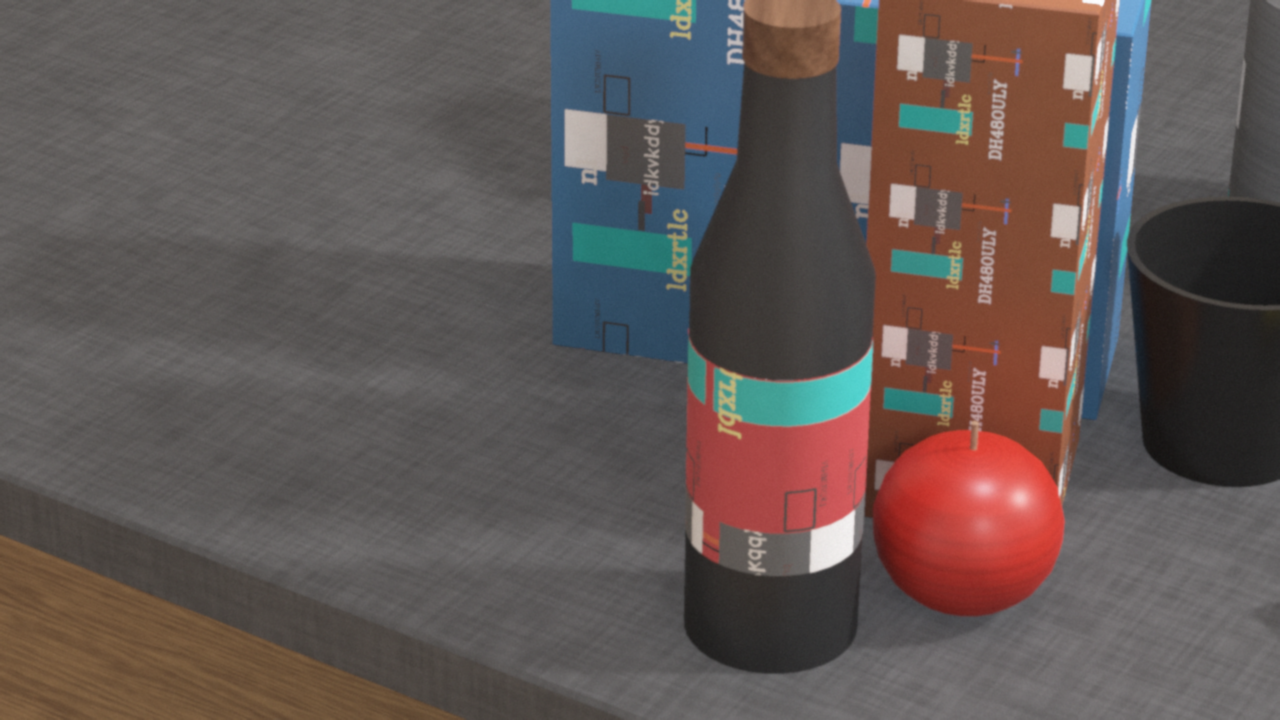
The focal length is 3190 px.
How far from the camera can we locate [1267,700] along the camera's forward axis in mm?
1062

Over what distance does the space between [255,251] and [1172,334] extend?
15.61 inches

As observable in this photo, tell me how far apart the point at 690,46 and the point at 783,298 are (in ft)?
0.670

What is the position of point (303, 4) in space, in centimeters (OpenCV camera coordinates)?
(-16.3, -17.2, 154.0)

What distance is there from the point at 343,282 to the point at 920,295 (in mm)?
296

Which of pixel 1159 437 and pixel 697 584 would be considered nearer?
pixel 697 584

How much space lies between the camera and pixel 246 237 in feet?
4.381

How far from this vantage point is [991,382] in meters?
1.113

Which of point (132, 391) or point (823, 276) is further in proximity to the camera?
point (132, 391)

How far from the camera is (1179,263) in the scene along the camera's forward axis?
1.197 metres

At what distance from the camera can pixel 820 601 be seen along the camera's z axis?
3.484ft

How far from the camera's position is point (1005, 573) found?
107.1 centimetres

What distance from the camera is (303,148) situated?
55.40 inches

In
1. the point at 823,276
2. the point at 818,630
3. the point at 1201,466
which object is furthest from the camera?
the point at 1201,466

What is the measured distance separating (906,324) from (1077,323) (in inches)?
2.41

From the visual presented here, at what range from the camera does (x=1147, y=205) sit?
136.7cm

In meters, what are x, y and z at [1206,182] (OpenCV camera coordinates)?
(0.246, -0.077, 1.386)
